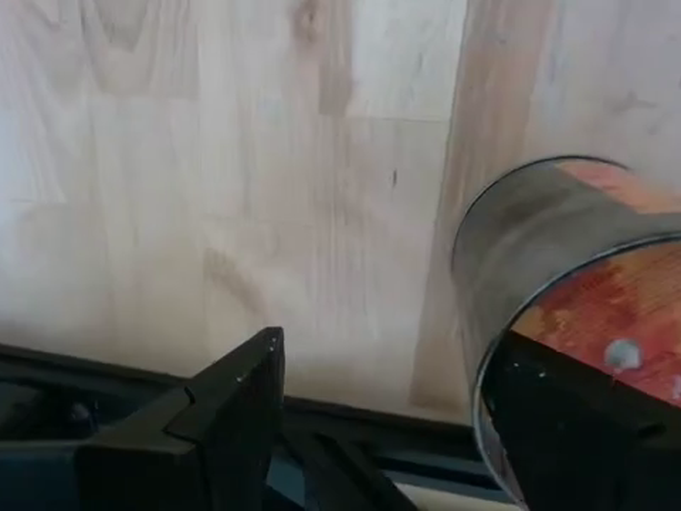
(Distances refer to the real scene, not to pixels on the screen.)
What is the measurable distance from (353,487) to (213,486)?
0.447 ft

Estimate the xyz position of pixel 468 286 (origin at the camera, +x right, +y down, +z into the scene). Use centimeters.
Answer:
(3.5, 0.8, 12.6)

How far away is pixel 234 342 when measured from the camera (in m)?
0.219

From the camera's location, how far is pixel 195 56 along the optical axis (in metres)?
0.174

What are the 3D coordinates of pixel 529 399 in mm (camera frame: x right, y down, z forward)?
(34, 26, 81)

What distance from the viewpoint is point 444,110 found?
16.5 centimetres

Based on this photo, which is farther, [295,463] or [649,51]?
[295,463]

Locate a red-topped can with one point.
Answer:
[613,297]

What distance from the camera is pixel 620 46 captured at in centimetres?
14.8

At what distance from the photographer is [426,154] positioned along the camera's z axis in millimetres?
172

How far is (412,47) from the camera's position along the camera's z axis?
160mm

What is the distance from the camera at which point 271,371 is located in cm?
9.2

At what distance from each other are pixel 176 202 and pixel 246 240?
3.5cm

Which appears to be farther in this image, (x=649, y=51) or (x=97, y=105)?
(x=97, y=105)

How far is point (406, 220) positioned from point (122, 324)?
15.1cm

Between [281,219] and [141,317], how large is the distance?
9.3 cm

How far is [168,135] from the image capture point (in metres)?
0.188

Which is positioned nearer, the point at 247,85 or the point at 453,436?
the point at 247,85
